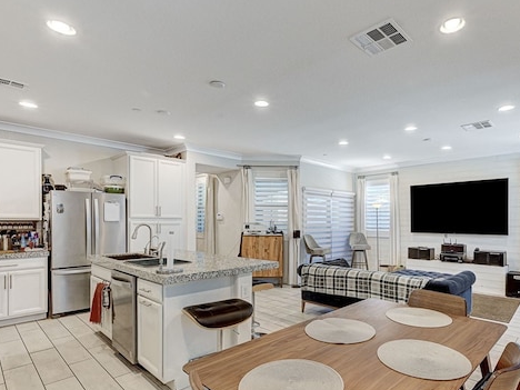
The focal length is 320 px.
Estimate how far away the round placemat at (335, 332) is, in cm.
170.8
